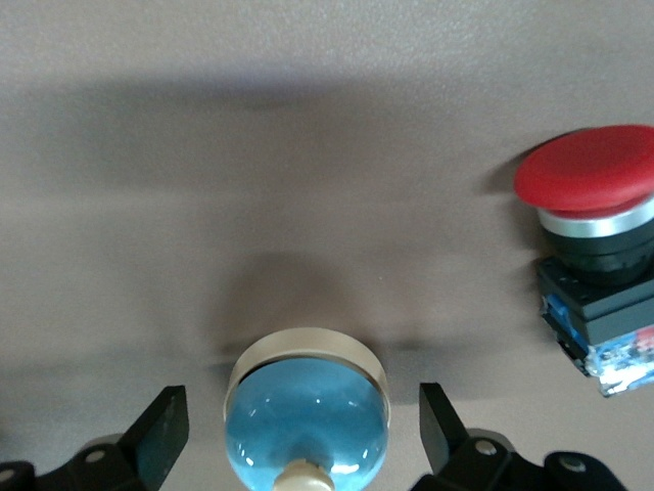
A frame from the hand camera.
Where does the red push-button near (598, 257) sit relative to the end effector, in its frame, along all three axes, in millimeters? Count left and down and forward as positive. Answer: (-82, -64, -53)
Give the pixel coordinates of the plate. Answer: not in view
